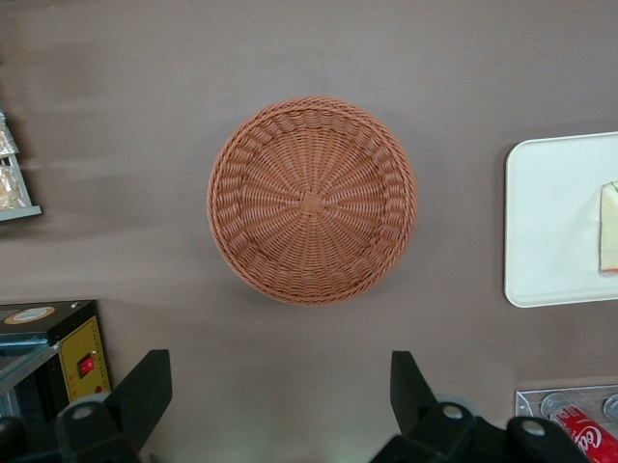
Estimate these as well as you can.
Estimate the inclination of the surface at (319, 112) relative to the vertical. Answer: About 30 deg.
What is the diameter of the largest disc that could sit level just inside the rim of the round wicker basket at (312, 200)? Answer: About 27.4 centimetres.
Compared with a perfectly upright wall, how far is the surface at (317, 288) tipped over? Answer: About 38 deg.
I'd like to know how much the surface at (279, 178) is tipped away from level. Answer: About 1 deg.
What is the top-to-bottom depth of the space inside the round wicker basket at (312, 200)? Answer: About 4.6 centimetres.
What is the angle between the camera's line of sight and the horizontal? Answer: About 79 deg.
